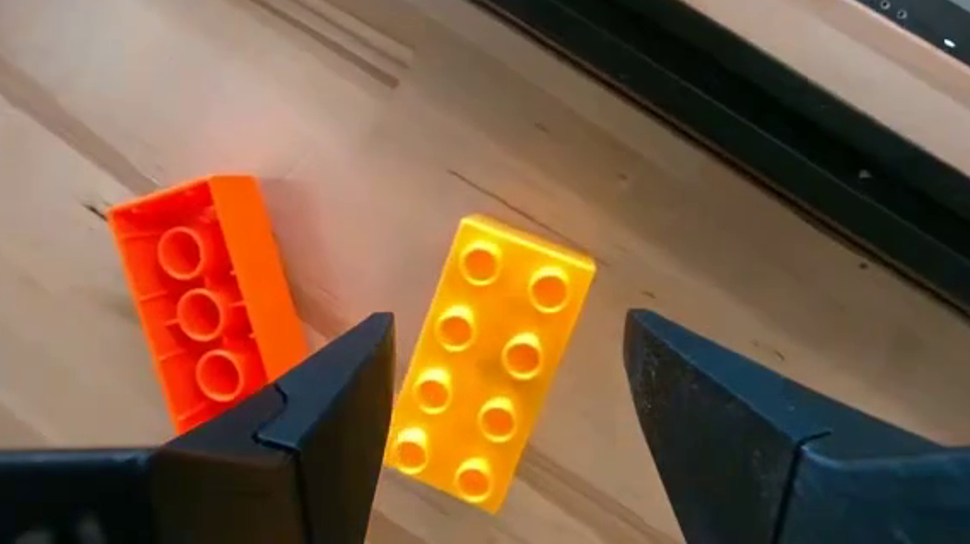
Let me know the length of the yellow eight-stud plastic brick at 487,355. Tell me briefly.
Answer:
Around 63 mm, longest side.
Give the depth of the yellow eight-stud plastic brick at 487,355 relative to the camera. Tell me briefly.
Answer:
127 mm from the camera.
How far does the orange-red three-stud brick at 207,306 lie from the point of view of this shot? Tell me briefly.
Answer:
139 mm from the camera.
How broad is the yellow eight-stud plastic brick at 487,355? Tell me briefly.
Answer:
32 mm wide.
